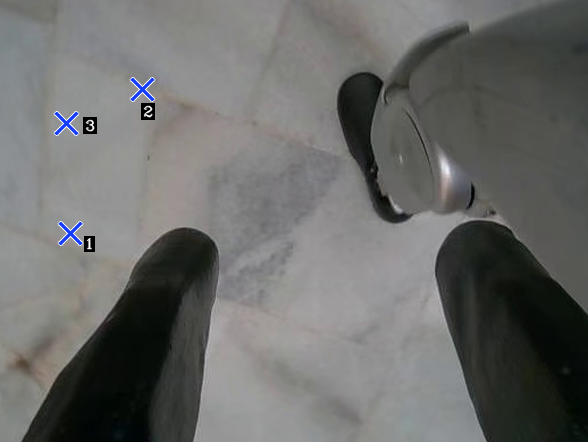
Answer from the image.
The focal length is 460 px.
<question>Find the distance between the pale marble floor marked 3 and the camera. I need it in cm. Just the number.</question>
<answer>59.1</answer>
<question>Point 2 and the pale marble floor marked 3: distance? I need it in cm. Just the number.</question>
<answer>11.3</answer>
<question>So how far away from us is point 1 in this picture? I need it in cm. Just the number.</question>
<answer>62.6</answer>
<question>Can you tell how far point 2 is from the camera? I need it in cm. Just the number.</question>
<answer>57.4</answer>
